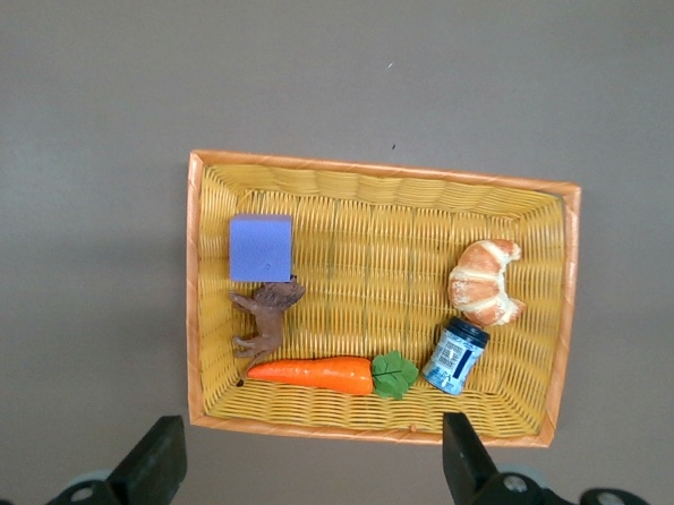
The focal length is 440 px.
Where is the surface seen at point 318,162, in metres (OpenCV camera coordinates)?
(-0.017, -0.085, 0.418)

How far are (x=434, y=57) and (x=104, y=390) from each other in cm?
53.5

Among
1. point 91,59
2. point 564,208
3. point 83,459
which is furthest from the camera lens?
point 83,459

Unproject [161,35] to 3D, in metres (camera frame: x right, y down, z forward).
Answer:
(-0.189, -0.234, 0.476)

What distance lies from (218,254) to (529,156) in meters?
0.363

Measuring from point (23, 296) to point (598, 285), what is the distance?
668 mm

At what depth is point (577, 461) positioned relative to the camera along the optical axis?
1.742ft

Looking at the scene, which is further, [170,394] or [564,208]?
[170,394]

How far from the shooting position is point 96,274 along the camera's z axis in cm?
49.8

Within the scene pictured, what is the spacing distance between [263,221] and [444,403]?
0.291 meters

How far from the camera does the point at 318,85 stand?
1.589 feet

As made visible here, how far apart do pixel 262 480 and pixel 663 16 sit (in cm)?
70.7

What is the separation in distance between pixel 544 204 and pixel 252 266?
309 millimetres

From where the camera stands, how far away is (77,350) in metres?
0.506

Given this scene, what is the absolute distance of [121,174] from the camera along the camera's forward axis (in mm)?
489

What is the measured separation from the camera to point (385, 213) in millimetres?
492

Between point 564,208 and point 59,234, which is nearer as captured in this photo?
point 564,208

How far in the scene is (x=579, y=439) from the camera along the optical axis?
1.735 ft

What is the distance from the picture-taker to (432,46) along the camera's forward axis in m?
0.483

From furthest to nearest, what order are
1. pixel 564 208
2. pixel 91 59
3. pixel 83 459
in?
pixel 83 459 → pixel 91 59 → pixel 564 208

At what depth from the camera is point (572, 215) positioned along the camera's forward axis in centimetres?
43.9

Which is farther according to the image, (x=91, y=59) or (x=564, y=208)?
(x=91, y=59)

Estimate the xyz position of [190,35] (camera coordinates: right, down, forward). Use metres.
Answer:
(-0.158, -0.234, 0.477)
